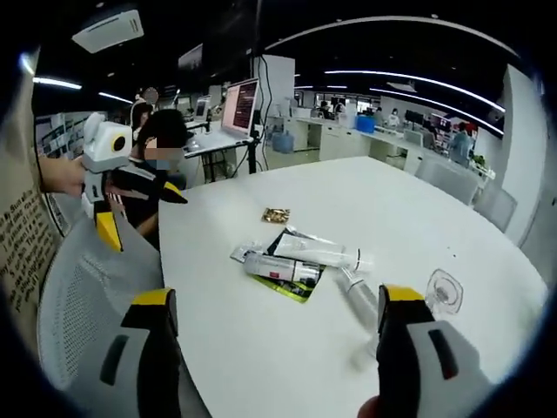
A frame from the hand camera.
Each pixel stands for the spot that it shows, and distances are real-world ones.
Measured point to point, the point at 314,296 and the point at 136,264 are 30.9 cm apart.
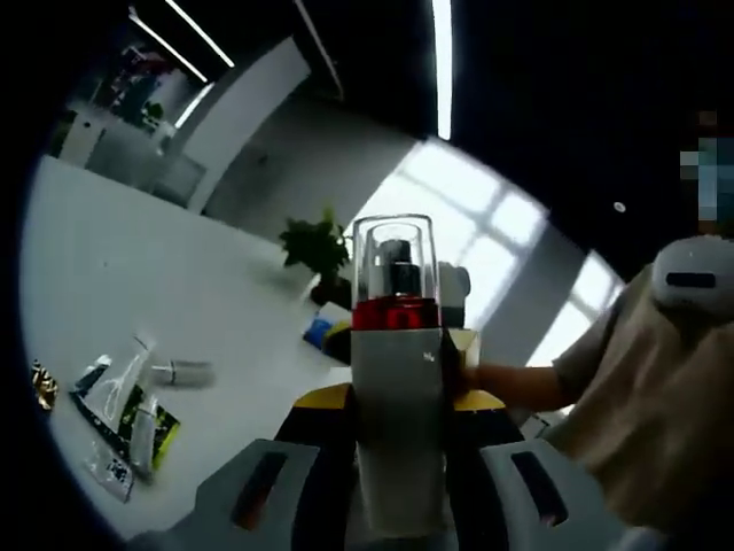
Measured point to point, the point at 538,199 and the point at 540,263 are 72.8 cm apart.
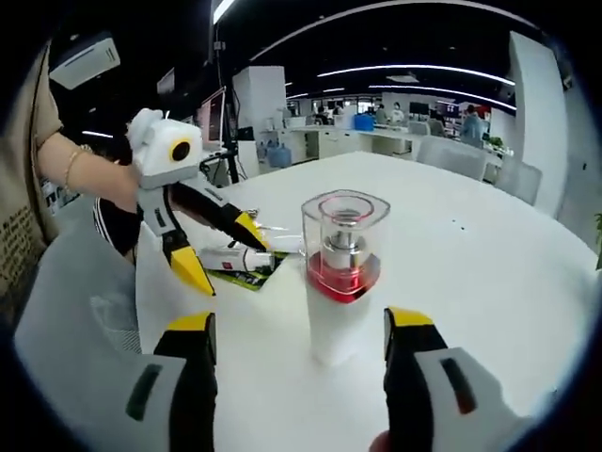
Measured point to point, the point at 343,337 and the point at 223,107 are 73.4 cm apart.
